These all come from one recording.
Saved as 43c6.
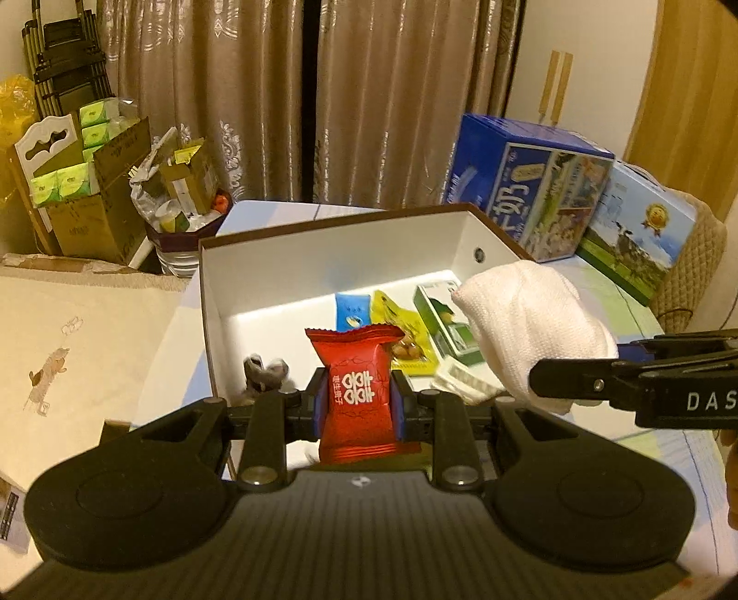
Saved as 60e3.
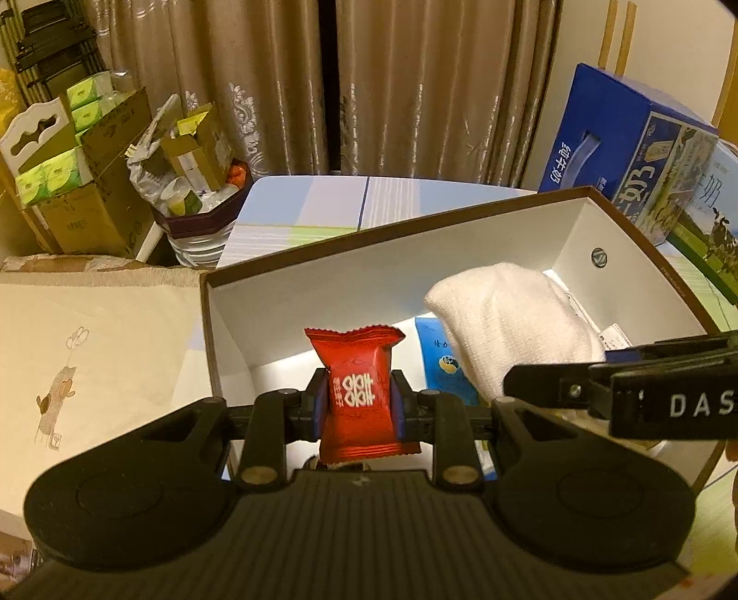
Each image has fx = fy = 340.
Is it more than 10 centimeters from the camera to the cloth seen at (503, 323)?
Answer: Yes
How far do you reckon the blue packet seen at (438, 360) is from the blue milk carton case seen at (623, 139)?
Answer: 26.2 centimeters
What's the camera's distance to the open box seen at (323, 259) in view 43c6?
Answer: 40.2 centimeters
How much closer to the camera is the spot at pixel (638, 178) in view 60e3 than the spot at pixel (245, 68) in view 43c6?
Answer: 93.3 centimeters
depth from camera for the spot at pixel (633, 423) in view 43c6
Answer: 32.5 centimeters
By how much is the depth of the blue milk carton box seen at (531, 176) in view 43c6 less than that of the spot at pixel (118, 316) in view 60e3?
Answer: 24.4 centimeters
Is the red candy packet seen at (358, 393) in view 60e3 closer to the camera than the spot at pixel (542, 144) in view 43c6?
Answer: Yes
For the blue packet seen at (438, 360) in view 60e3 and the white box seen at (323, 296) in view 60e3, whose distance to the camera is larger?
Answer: The blue packet
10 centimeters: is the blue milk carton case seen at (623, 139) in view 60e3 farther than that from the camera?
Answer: Yes
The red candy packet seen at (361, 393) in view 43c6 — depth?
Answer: 13.6 centimeters
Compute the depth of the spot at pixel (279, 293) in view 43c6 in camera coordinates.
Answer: 41.1 centimeters
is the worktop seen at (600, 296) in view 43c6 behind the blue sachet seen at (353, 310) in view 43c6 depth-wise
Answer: Yes
